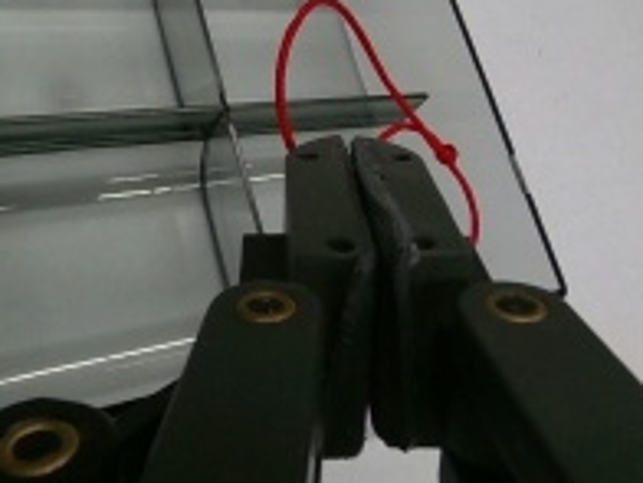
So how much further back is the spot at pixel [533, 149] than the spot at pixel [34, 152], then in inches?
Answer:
2.9 inches, approximately.
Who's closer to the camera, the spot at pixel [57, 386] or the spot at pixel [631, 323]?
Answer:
I'd say the spot at pixel [57, 386].
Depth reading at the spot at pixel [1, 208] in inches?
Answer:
Roughly 6.0 inches.
